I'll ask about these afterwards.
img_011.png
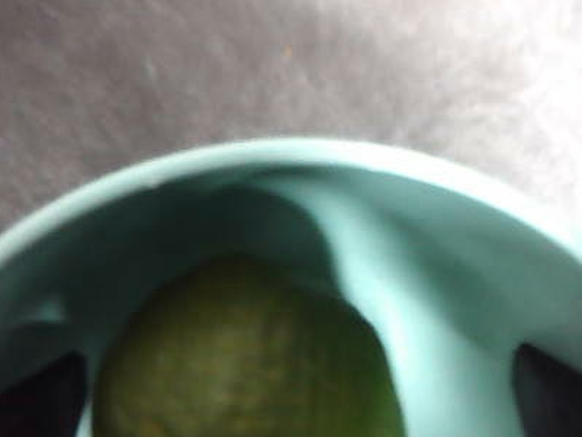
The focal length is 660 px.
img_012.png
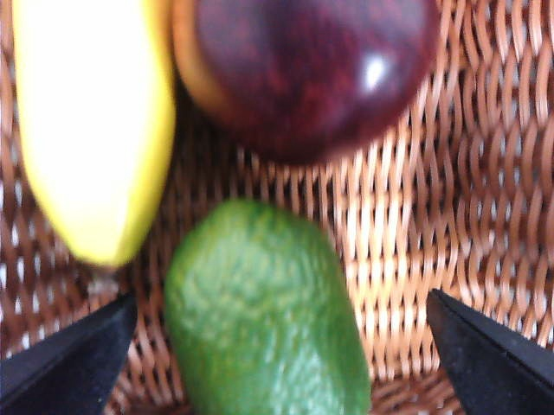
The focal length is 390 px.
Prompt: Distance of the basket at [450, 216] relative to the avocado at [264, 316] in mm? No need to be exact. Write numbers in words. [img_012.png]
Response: ninety-two millimetres

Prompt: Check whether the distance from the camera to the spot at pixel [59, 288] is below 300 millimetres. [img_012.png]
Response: yes

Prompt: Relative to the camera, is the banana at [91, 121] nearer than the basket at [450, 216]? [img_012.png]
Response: yes

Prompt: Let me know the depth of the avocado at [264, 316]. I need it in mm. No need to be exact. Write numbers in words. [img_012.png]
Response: ninety-seven millimetres

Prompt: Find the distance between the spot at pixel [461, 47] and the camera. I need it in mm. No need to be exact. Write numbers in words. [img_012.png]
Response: one hundred forty-three millimetres

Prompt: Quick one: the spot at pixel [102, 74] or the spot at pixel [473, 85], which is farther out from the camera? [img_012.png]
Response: the spot at pixel [473, 85]

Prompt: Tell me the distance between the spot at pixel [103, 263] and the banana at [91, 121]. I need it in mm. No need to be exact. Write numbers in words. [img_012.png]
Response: thirty-nine millimetres

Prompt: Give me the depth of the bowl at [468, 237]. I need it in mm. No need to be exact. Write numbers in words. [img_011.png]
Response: one hundred twenty-four millimetres

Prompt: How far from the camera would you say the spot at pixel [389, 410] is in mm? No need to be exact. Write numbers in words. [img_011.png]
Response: one hundred six millimetres

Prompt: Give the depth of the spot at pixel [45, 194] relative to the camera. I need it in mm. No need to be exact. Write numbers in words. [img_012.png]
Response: one hundred two millimetres

